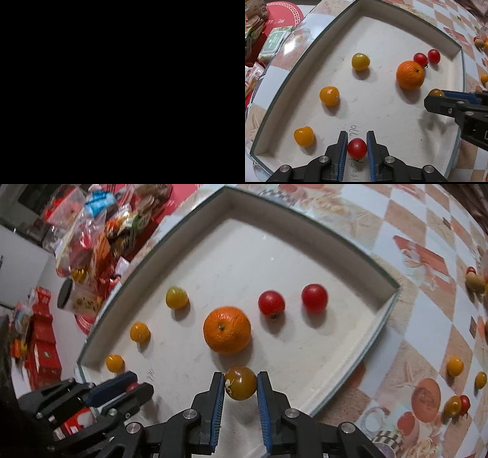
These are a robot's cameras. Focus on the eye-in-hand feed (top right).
How wide should I open the fingers to get around the red cherry tomato seen at [357, 148]? Tell me briefly.

0.020 meters or so.

Work out how far the white tray seen at [383, 28] is from the camera's viewpoint. Tell me briefly.

Looks like 0.191 meters.

